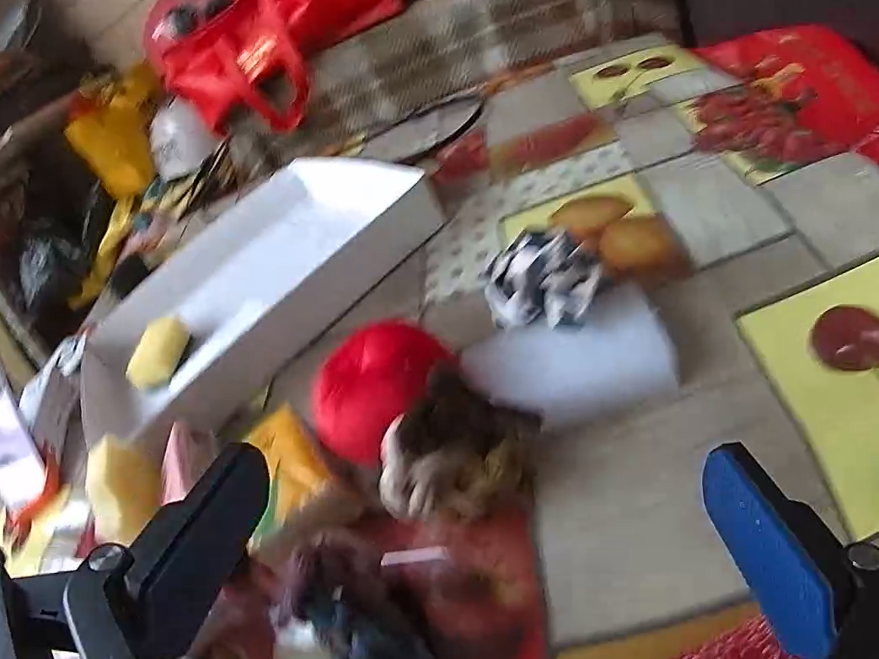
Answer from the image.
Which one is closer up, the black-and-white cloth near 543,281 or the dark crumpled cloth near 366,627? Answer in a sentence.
Measured from the camera, the closer of the black-and-white cloth near 543,281 and the dark crumpled cloth near 366,627 is the dark crumpled cloth.

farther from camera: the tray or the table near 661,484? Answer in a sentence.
Ranking the tray and the table by depth, the farther comes out as the tray.

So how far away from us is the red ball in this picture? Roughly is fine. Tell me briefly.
The scene depth at the red ball is 8 in.

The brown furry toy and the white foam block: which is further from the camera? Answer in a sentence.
For the brown furry toy versus the white foam block, the deeper object is the white foam block.

